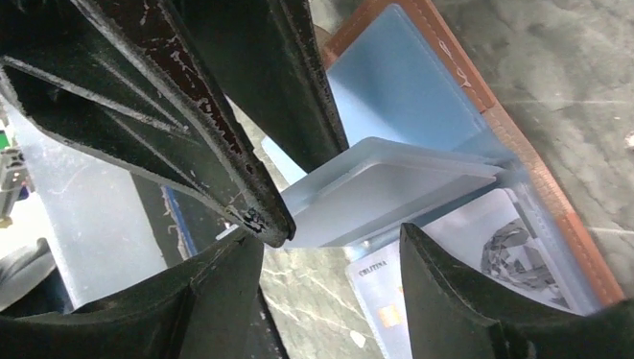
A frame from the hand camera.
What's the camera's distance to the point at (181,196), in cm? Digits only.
32
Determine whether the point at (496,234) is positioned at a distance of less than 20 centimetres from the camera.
yep
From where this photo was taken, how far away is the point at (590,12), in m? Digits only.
0.11
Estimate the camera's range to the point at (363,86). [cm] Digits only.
17
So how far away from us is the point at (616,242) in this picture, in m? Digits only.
0.12
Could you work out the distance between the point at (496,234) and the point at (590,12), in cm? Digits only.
7
